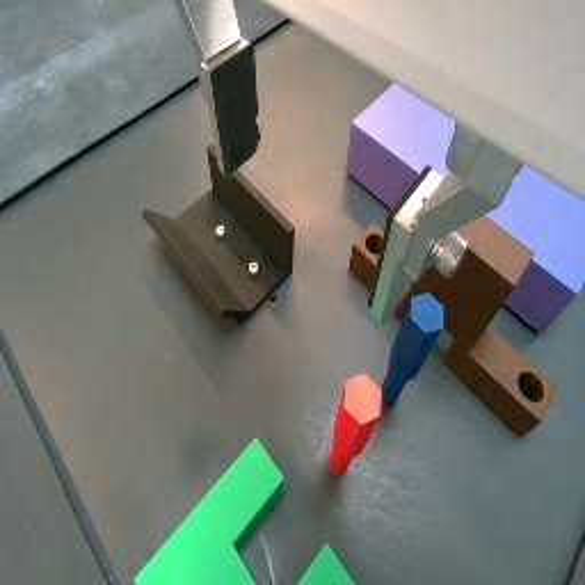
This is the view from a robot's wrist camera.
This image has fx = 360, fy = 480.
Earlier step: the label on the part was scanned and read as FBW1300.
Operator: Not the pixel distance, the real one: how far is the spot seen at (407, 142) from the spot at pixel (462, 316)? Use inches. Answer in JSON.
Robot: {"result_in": 6.0}
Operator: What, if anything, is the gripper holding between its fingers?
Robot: The gripper is not holding anything between its fingers.
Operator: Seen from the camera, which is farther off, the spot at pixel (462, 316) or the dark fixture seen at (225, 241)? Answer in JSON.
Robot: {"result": "dark fixture seen at (225, 241)"}
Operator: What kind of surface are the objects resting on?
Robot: They are resting on a flat, dark grey surface.
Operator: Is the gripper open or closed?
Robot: The gripper is open, with its two fingers spread well apart.
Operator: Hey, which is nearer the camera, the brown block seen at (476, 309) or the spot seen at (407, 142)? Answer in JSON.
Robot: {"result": "brown block"}
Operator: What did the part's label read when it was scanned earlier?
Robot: FBW1300
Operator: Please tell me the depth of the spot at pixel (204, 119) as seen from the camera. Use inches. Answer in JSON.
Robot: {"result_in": 18.0}
